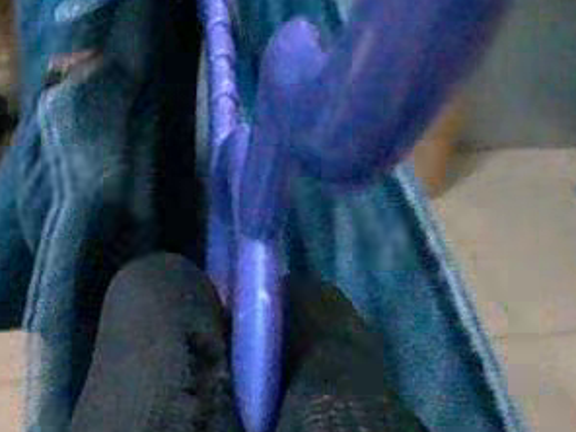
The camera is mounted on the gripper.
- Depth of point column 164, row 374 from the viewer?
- About 67 millimeters.
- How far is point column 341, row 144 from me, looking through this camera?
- About 63 millimeters.
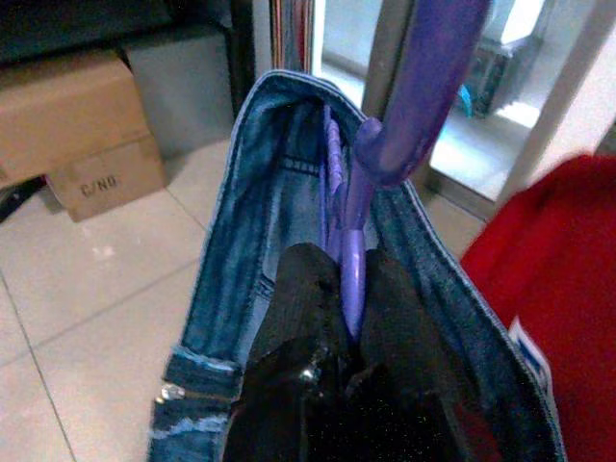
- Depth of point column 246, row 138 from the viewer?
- About 162 millimeters.
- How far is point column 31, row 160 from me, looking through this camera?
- About 976 millimeters.
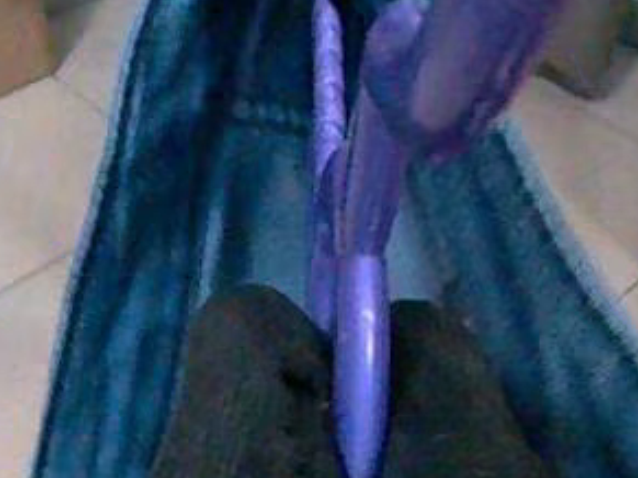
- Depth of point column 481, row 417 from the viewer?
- About 71 millimeters.
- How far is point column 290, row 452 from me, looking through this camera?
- About 65 millimeters.
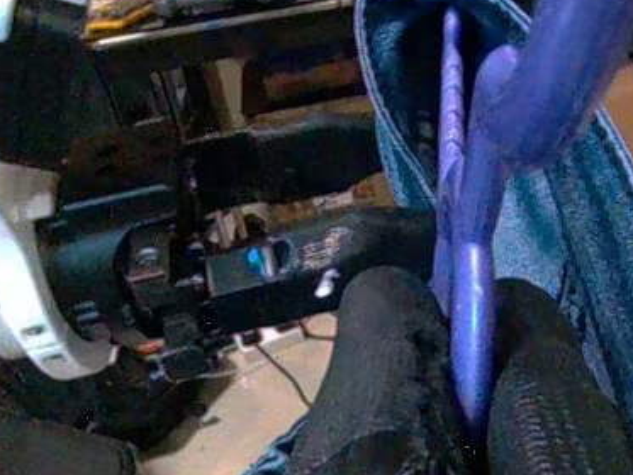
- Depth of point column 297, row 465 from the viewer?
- About 64 millimeters.
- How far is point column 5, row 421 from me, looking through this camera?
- About 927 millimeters.
